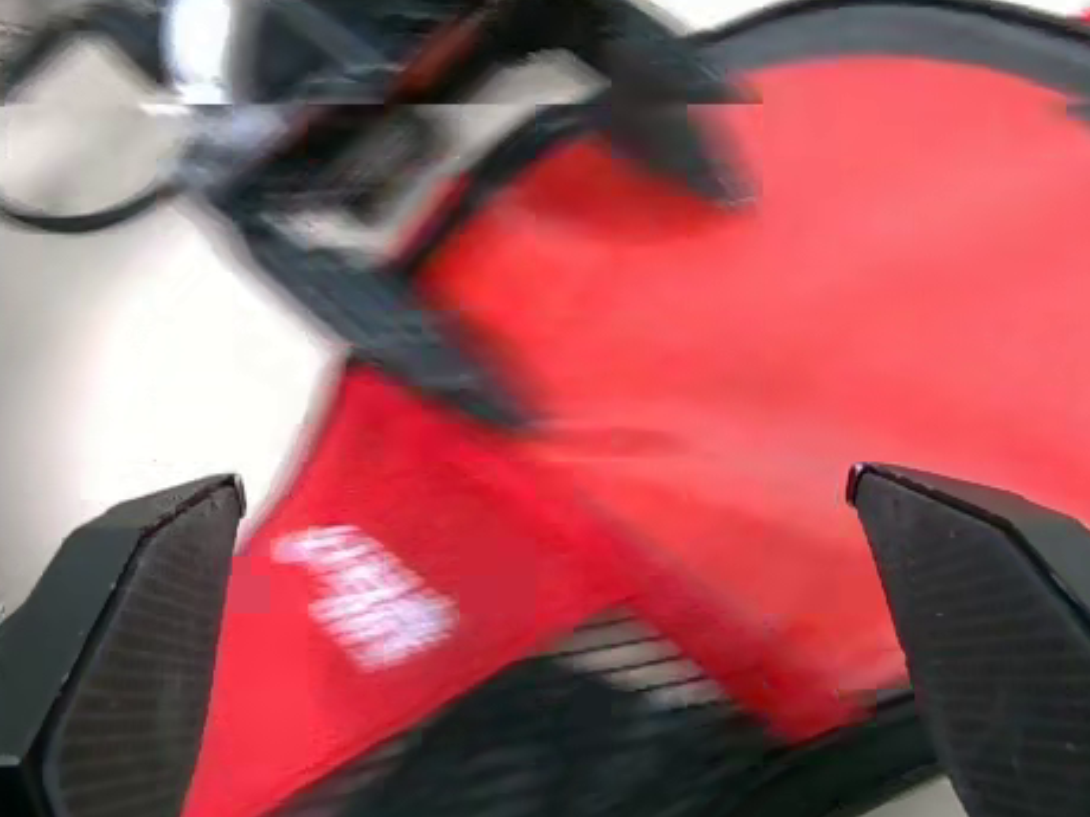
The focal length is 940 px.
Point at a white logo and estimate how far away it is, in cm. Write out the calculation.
Position in the image: (377, 607)
Opposite edges: (308, 532), (420, 651)
Span in pixels = √((420 − 308)² + (651 − 532)²) = 163 px
Actual span ≈ 3.4 cm
Distance from the camera = focal length × actual span / span in pixels = 940 × 3.4 / 163 = 19.6 cm
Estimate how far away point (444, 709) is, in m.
0.18
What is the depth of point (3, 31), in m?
0.22
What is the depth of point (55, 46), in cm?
23.6
